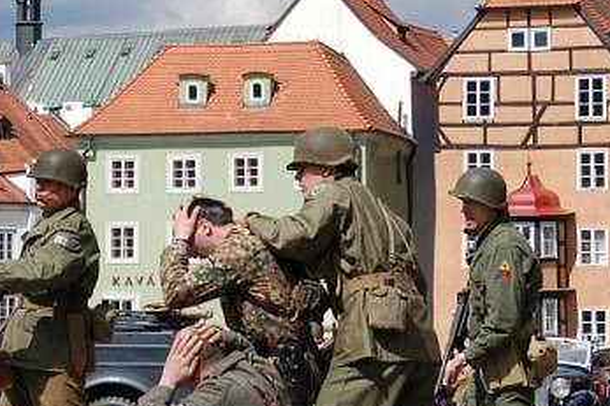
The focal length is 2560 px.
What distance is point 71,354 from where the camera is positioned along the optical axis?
12.7 m

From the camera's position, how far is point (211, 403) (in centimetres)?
1001

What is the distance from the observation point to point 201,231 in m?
10.6

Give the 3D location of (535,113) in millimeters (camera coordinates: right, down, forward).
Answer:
(6736, -2619, 75278)

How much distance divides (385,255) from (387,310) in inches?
10.4

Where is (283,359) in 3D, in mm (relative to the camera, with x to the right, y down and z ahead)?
(-88, 653, 10689)

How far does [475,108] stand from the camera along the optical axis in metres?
75.8

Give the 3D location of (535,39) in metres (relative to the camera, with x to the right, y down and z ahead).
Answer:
(6.70, -4.75, 74.90)

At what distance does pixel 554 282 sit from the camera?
75327 millimetres

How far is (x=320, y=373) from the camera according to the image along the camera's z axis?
11002 mm

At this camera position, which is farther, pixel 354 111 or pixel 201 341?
pixel 354 111

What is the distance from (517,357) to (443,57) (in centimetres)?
6339

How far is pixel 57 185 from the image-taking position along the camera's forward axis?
1272 cm

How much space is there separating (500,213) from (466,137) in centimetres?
6379

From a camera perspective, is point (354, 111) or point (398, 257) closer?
point (398, 257)

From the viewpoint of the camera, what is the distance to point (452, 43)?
2972 inches

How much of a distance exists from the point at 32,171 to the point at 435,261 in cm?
6684

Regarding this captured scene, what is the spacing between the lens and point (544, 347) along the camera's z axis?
1251cm

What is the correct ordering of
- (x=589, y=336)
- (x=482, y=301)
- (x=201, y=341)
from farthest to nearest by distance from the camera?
1. (x=589, y=336)
2. (x=482, y=301)
3. (x=201, y=341)

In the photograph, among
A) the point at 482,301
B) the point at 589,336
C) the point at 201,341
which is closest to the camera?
the point at 201,341

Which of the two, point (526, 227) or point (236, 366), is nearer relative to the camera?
point (236, 366)

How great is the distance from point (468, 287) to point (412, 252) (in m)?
1.74

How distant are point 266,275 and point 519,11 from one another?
64.8m
